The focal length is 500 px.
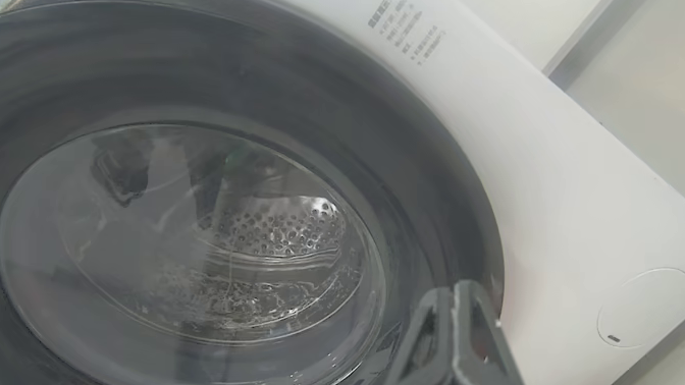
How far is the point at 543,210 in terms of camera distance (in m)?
0.413

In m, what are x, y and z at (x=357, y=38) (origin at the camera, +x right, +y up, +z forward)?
(0.011, 0.101, 0.348)

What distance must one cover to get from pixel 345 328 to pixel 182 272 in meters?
0.160

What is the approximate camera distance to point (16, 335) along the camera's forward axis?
17.71 inches

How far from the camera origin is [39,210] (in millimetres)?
422

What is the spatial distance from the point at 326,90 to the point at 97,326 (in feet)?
1.031

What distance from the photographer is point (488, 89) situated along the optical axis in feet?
1.193

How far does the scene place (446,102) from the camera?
36.6 centimetres

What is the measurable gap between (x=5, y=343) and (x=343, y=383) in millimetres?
280

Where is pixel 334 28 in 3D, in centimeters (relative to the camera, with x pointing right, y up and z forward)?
(-0.3, 10.5, 34.6)

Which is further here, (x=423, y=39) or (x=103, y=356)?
(x=103, y=356)

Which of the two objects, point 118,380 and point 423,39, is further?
point 118,380

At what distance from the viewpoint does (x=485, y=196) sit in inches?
14.19

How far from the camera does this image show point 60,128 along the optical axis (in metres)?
0.375

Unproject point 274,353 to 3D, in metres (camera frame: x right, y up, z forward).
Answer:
(-0.068, -0.163, 0.516)

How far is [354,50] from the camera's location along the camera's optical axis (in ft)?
1.058

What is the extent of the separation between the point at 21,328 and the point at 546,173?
44.8 centimetres

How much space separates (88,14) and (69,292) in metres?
0.248

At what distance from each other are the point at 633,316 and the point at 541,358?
0.110 metres

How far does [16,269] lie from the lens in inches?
17.13
